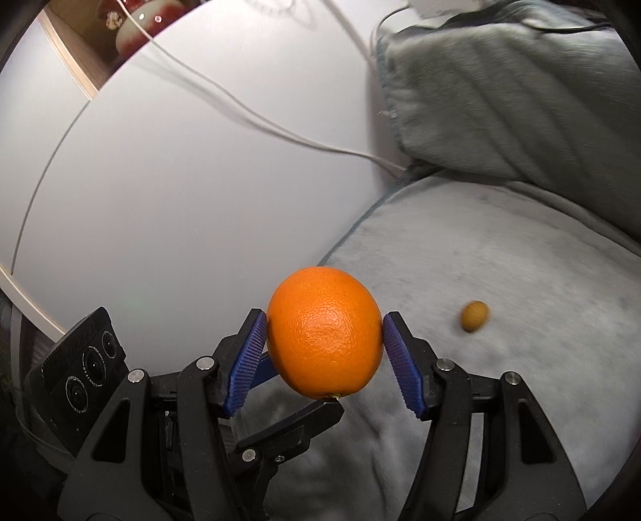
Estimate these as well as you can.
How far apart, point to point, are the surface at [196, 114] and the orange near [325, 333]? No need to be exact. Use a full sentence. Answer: From the surface at [196, 114] to the orange near [325, 333] it is 265 millimetres.
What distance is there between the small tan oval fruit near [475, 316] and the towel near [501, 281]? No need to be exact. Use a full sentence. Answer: The segment joining the small tan oval fruit near [475, 316] and the towel near [501, 281] has a length of 51 millimetres.
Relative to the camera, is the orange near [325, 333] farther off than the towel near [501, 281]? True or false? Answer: false
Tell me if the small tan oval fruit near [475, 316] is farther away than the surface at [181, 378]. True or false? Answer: true
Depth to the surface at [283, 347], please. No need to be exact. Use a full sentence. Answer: The surface at [283, 347] lies at roughly 108 millimetres from the camera.
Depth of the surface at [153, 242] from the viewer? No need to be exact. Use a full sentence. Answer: The surface at [153, 242] lies at roughly 249 millimetres from the camera.
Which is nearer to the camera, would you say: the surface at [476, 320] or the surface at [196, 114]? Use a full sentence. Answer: Between the surface at [476, 320] and the surface at [196, 114], the one closer to the camera is the surface at [476, 320].
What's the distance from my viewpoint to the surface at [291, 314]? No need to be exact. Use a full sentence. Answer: The surface at [291, 314] is at a depth of 111 millimetres.
